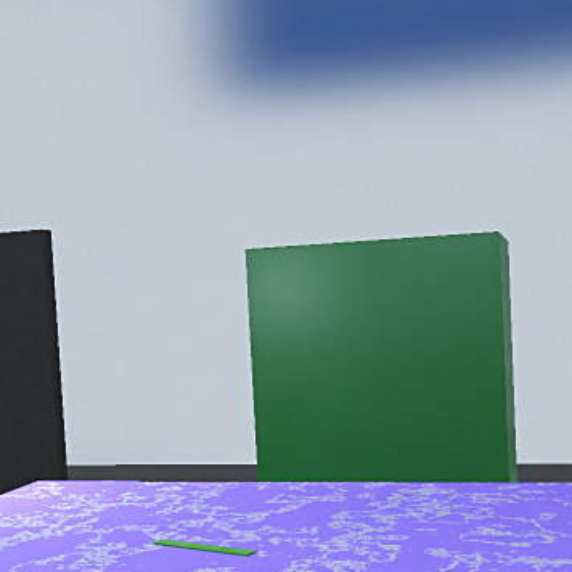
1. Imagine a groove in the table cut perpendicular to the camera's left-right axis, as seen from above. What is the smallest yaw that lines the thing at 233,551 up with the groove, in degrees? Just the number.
57
